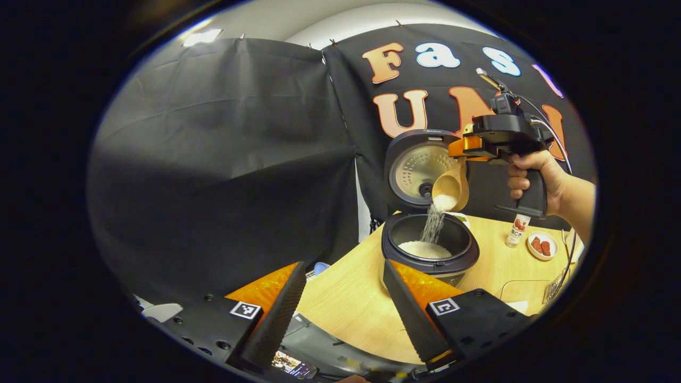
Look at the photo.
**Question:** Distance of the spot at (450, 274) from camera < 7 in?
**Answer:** No.

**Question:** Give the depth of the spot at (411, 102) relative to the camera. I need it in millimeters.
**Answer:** ~722 mm.

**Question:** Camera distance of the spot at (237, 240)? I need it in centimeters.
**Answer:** ~60.0 cm.

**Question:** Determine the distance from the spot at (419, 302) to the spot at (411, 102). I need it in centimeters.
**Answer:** ~95.8 cm.

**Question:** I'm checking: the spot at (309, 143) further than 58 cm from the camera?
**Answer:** Yes.

